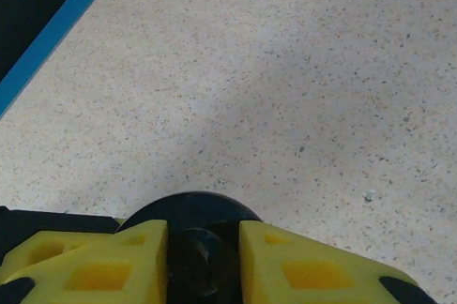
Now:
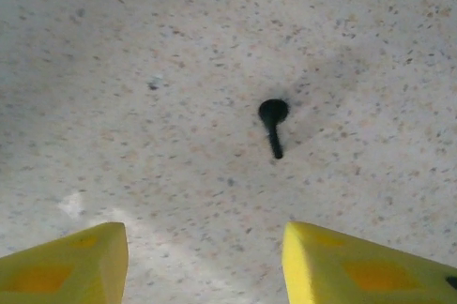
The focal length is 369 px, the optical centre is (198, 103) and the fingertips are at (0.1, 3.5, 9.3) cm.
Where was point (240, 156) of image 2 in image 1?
out of view
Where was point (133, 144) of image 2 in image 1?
[355, 248]
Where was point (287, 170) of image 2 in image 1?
out of view
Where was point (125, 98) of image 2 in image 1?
[344, 209]
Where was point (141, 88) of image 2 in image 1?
[357, 201]
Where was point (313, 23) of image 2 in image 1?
out of view
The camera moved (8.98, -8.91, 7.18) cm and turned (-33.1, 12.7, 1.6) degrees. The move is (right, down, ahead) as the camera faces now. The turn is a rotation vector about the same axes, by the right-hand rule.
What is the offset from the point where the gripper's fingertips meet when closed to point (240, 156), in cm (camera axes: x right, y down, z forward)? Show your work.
In image 1: out of view, so can't triangulate
Estimated depth ≈ 20.9 cm
Right of the camera = (x - centre x) · depth / focal length = (240 - 198) · 20.9 / 369 = 2.4 cm
Down from the camera = (y - centre y) · depth / focal length = (156 - 103) · 20.9 / 369 = 3.0 cm
Offset = (right, down, depth) - fingertips = (2.4, 3.0, 20.9) - (0.1, 3.5, 9.3) = (2.3, -0.5, 11.6) cm
Between the fingers? no
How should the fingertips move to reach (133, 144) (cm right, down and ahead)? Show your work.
In image 1: (355, 248)
Lens distortion: small
With the camera's turn undone = (355, 248) rotated by (33.1, -12.7, -1.6) degrees = (259, 21)
Disparity in x = 259 - 133 = 126 px
Pixels from centre = 259 - 198 = 61 px
Depth = (focal length · move right - pixels from centre · move ahead) / disparity = (369 · 8.98 - 61 · 7.18) / 126 = (3313.62 - 437.98) / 126 = 2875.64 / 126 = 22.8 cm
Right of the camera = (x - centre x) · depth / focal length = (133 - 198) · 22.8 / 369 = -4.0 cm
Down from the camera = (y - centre y) · depth / focal length = (144 - 103) · 22.8 / 369 = 2.5 cm
Offset = (right, down, depth) - fingertips = (-4.0, 2.5, 22.8) - (0.1, 3.5, 9.3) = (-4.1, -1.0, 13.5) cm
Between the fingers? no
